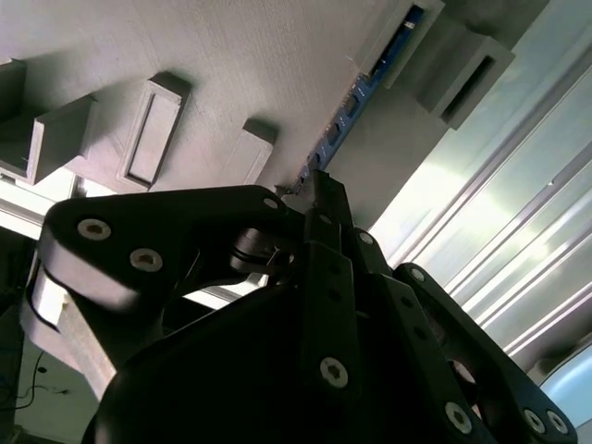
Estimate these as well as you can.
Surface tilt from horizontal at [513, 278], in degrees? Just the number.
1
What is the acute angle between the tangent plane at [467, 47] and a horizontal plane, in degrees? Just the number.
89
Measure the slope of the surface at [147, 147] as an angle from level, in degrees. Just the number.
3
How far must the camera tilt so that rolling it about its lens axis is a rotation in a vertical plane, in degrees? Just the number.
56
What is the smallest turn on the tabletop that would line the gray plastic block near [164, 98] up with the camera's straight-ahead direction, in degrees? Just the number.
26
